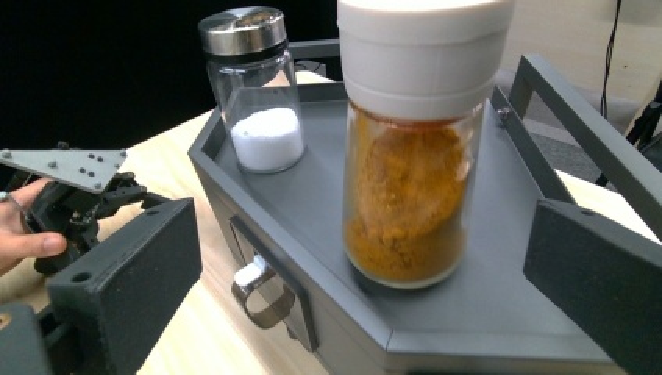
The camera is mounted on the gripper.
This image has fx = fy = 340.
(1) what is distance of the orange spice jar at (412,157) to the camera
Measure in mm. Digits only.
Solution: 130
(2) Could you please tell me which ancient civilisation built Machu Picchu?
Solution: Machu Picchu was built by the Inca civilisation.
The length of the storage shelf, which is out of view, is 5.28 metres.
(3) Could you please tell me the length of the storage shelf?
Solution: The storage shelf is 5.28 metres long.
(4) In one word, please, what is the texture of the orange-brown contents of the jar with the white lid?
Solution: Powdery
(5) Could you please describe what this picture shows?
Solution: Two glass jars, one holding a white substance and the other an orange-brown powder, stand on a grey tray-like surface between dark gripper jaws, with a hand holding a device at the left.
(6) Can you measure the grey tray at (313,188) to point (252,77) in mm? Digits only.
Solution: 88
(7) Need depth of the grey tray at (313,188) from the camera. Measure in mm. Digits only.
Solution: 253
